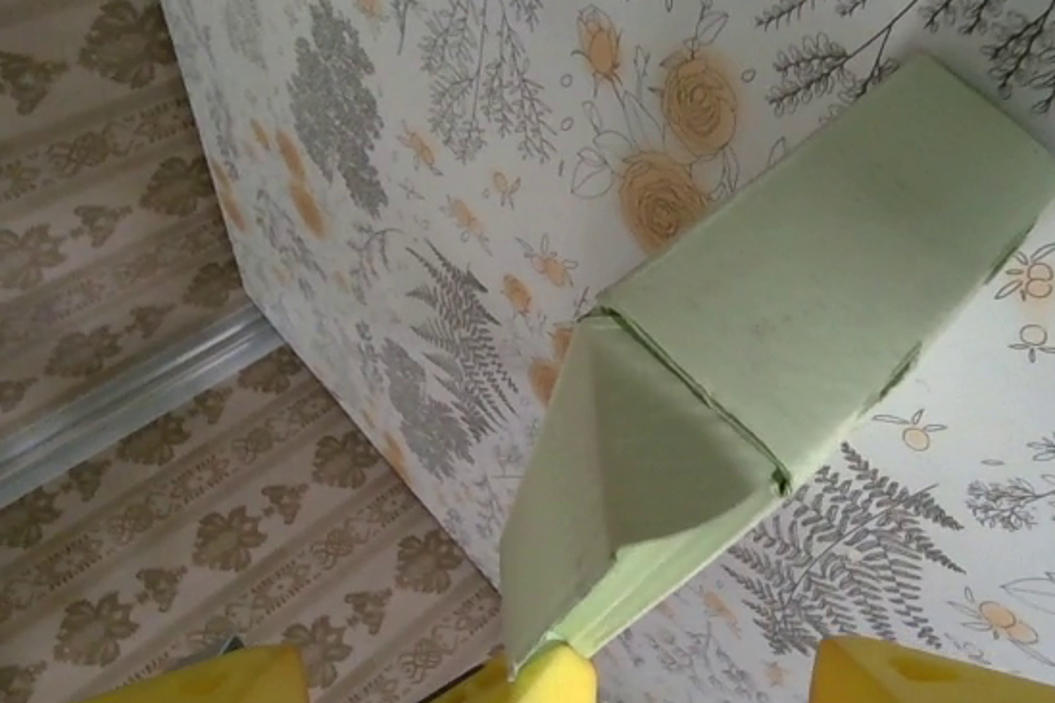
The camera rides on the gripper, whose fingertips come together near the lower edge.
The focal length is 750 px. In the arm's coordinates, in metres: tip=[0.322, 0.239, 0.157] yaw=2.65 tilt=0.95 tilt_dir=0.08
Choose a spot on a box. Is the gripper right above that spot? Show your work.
Box: at (796, 300)
Going straight down, the gripper lands at: (836, 431)
Error right in the picture ≈ -0.017 m
Error up in the picture ≈ 0.009 m
Picture right, in the arm's axes = (cos(yaw), sin(yaw)) = (cos(2.65), sin(2.65)) = (-0.882, 0.472)
Picture up, in the arm's axes = (-sin(yaw), cos(yaw)) = (-0.472, -0.882)
Move = error right · picture right + error up · picture up = -0.017 · (-0.882, 0.472) + 0.009 · (-0.472, -0.882) = (0.011, -0.016) m
Target = tip + move = (0.322, 0.239) + (0.011, -0.016) = (0.333, 0.223) m
Length of the move = √(0.011² + (-0.016)²) = 0.019 m
Lined up (within 0.02 m)? 0.019 < 0.02, so yes
